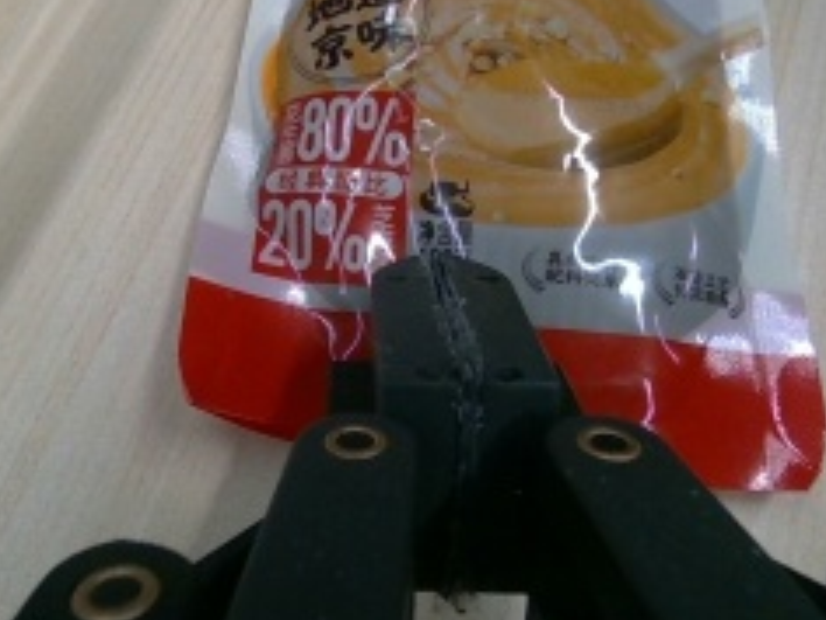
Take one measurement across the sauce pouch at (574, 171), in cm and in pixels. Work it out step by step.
True span ≈ 9.3 cm
Edges: (211, 171), (771, 171)
Span in pixels = 771 − 211 = 560 px
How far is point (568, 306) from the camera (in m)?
0.11
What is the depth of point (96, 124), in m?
0.13
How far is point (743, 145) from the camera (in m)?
0.13
